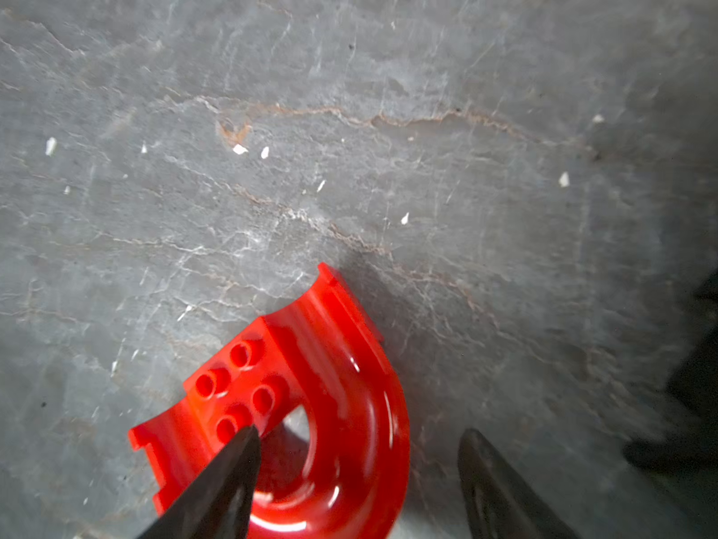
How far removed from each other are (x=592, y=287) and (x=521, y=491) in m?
0.067

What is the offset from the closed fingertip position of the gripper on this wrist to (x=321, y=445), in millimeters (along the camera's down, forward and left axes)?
(1, 0, 11)

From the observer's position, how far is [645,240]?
0.324 feet

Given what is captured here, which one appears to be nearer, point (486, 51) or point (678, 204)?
point (678, 204)

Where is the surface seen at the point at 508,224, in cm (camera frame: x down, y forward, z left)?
(-1.5, 11.0, -5.4)

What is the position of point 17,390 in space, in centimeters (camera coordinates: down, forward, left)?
(5.8, 15.4, 17.4)

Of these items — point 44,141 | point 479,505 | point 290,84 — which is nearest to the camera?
point 479,505

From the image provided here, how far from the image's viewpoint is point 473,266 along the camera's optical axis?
4.34 inches

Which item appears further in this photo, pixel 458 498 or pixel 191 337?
pixel 191 337

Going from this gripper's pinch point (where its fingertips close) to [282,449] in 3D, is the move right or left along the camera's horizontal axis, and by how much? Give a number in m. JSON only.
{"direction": "left", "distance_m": 0.029}

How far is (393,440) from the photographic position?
9.3 cm

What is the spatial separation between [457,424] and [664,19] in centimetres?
15.4

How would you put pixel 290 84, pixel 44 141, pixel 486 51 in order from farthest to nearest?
pixel 44 141, pixel 290 84, pixel 486 51

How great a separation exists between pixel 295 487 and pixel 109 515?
0.101 m

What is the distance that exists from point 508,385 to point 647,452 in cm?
4.1

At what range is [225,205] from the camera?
14.1cm

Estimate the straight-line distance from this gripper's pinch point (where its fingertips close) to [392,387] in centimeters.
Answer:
1.9

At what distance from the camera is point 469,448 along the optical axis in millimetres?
85

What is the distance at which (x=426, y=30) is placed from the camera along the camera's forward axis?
5.12 inches

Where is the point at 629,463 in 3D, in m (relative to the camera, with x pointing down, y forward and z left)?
(0.055, 0.091, -0.082)

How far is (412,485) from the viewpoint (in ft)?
0.338

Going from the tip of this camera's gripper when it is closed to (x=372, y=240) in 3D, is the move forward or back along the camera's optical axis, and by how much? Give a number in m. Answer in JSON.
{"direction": "forward", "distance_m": 0.027}

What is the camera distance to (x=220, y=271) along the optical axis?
0.136 m

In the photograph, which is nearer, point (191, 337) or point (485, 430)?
point (485, 430)

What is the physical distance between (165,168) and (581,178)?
0.603 feet

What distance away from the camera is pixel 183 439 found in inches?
4.56

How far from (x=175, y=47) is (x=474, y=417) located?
8.73 inches
